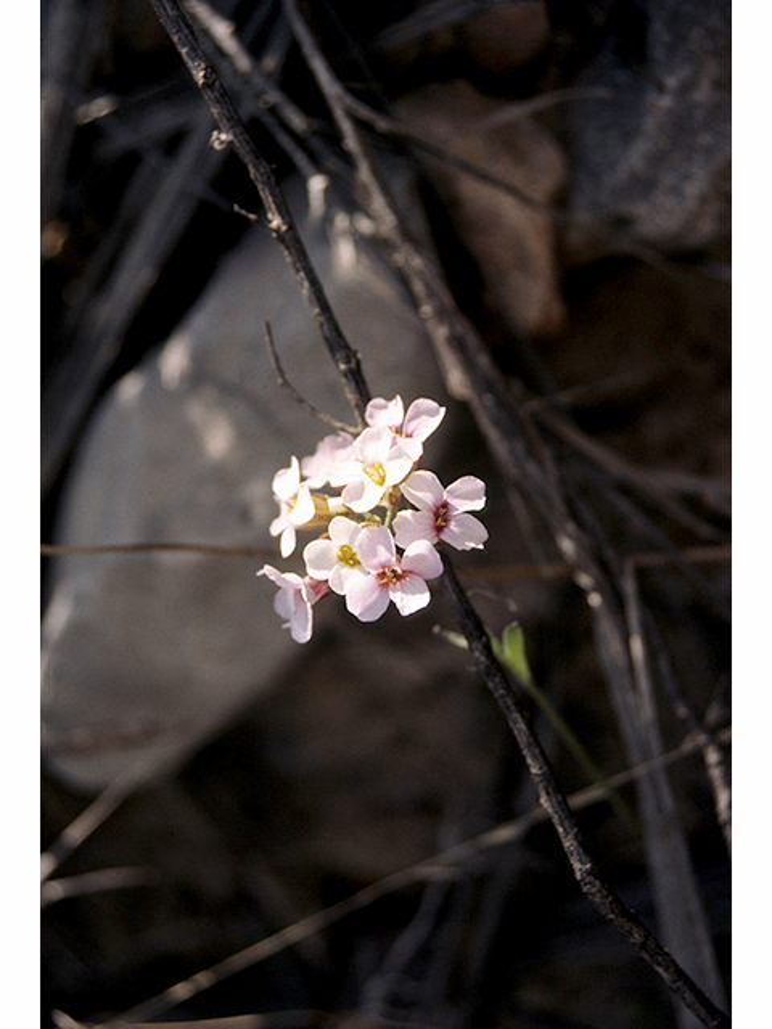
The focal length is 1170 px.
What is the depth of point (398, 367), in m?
0.256
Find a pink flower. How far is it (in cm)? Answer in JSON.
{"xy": [290, 505], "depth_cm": 18.5}
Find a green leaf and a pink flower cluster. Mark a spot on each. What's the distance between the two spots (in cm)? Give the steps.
Green leaf: at (515, 651), depth ≈ 19.1 cm
Pink flower cluster: at (370, 518), depth ≈ 17.5 cm
Gap across the image ≈ 3.2 cm
Depth gap = 19.1 − 17.5 = 1.6 cm
Distance = √(gap across the image² + depth gap²) = √(3.2² + 1.6²) = 3.6 cm
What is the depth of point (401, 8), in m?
0.246
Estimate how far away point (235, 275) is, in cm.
27.9
